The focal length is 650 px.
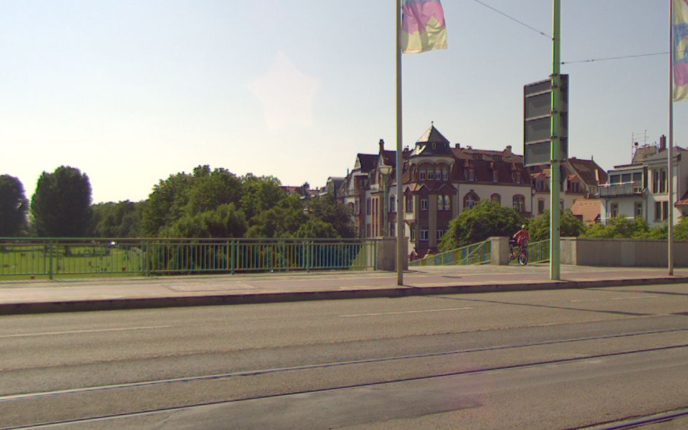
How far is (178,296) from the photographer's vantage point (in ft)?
46.0

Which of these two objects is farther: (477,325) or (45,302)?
(45,302)

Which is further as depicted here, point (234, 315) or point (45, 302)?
point (45, 302)

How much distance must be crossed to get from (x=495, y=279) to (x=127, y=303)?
9623mm

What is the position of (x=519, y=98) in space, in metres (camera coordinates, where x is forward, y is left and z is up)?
(21.05, -5.82, 3.70)

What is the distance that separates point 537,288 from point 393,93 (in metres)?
6.18

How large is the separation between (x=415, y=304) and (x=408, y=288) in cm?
371

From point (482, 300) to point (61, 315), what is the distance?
8.09 metres

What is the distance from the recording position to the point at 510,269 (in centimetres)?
2101

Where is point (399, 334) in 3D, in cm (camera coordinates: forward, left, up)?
(850, -74, -152)

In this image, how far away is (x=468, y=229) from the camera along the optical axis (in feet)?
213

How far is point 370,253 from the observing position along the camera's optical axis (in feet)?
72.3

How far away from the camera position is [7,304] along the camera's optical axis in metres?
12.7

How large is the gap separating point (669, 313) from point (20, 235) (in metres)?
15.5

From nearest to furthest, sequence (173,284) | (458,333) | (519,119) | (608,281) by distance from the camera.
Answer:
1. (458,333)
2. (173,284)
3. (608,281)
4. (519,119)

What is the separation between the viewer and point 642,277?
20500 mm

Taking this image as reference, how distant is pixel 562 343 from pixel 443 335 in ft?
4.96

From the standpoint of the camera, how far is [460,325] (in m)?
9.66

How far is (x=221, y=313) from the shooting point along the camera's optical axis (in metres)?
11.7

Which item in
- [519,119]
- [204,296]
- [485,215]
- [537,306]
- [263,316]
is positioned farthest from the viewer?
[485,215]

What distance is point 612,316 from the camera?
10.0m

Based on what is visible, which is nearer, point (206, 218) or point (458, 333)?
point (458, 333)

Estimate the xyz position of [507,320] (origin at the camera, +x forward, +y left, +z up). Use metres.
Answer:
(10.46, -2.70, -1.67)
